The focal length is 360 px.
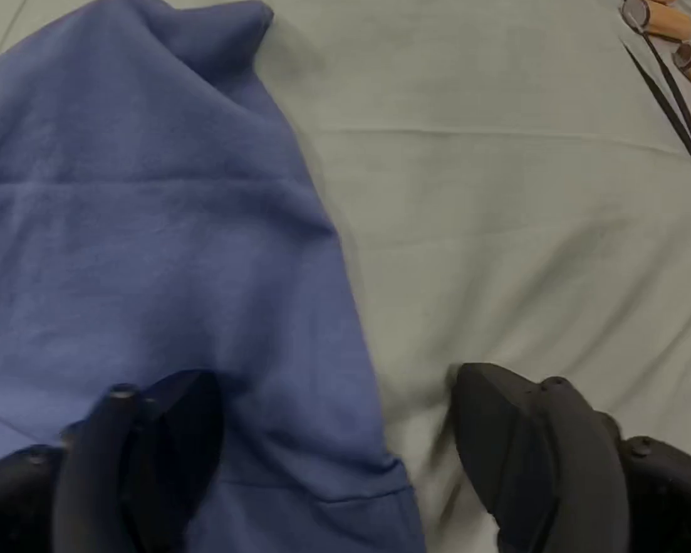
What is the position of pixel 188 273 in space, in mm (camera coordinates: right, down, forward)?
(-44, 0, 94)

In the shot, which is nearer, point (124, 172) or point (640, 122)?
point (124, 172)

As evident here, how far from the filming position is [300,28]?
107mm

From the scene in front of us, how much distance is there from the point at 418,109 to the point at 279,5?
7.0cm

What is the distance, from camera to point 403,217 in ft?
0.337

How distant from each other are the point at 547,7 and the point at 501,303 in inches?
5.56

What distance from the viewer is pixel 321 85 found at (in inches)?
4.14

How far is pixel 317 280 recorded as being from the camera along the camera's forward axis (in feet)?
0.323

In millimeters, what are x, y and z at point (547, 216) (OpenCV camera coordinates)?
(68, -18, 106)

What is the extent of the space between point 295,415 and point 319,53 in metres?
0.116

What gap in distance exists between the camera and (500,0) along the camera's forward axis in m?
0.115

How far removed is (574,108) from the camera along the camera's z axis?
0.365ft

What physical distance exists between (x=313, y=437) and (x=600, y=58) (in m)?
0.192

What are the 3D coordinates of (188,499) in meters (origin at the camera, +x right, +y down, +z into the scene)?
(-0.043, 0.064, 0.083)

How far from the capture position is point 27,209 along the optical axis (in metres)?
0.087

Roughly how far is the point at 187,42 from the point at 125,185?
0.052 m

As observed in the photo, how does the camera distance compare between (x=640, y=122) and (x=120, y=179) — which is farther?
(x=640, y=122)

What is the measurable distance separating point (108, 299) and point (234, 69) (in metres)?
0.085

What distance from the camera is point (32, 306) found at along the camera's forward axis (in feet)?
0.294

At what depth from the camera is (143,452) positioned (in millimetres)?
67
